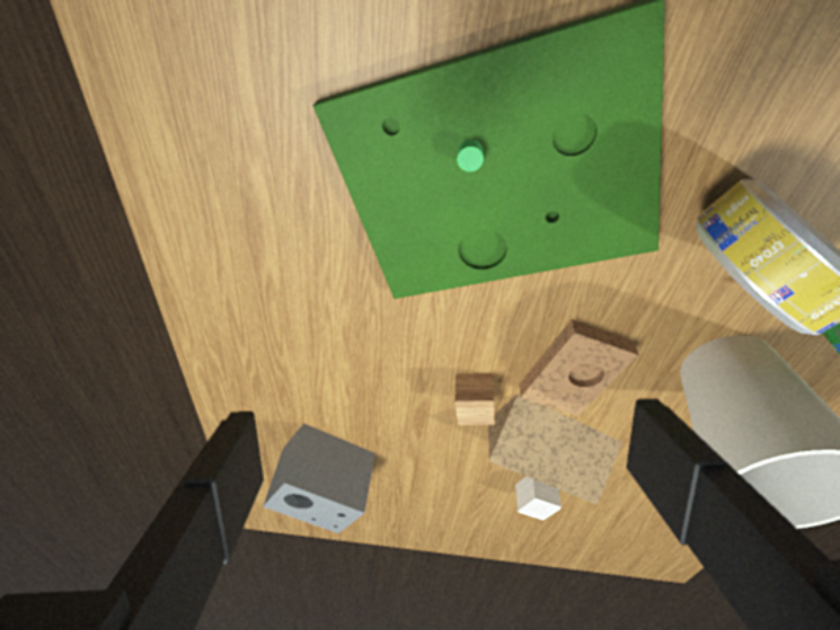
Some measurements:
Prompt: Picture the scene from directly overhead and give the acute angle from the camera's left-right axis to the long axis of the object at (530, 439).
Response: About 29°.

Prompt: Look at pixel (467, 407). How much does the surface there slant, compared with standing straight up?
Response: About 87°.

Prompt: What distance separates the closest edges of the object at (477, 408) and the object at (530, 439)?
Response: About 0.015 metres.

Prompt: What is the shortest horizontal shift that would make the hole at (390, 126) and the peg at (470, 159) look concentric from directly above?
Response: About 0.045 metres.

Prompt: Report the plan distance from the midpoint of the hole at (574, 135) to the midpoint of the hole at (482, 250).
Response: About 0.085 metres.

